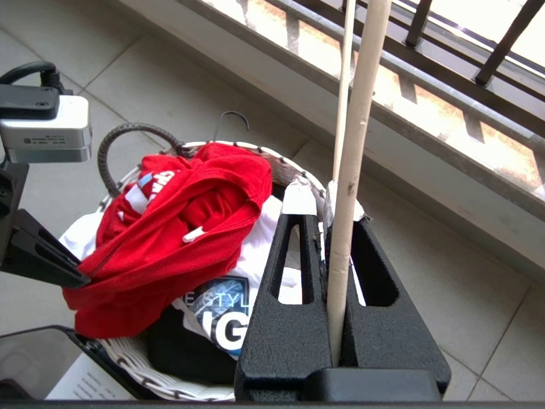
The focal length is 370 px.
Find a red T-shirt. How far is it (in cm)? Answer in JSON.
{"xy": [173, 238], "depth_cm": 43.3}
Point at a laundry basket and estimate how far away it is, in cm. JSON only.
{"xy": [161, 380], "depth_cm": 45.5}
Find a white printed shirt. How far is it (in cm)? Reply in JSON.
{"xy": [224, 318], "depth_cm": 45.4}
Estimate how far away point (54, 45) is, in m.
1.073
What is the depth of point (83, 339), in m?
0.566
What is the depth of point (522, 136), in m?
0.590
